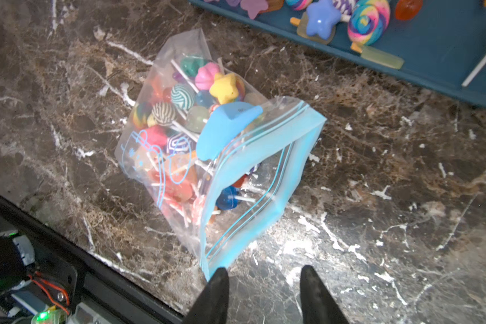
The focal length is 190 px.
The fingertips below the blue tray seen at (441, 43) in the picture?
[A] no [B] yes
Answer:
[B] yes
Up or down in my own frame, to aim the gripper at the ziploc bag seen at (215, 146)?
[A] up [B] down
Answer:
[A] up
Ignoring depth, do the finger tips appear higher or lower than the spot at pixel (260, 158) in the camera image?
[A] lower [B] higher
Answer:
[A] lower
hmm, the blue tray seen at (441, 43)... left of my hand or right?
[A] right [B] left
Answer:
[A] right
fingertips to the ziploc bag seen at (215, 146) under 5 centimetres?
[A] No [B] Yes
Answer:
[A] No
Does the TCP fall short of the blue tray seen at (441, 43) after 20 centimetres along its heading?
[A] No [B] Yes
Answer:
[A] No
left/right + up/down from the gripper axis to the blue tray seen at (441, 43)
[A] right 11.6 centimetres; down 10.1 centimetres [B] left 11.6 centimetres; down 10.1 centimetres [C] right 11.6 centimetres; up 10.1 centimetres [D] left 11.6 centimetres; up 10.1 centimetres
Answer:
[C] right 11.6 centimetres; up 10.1 centimetres
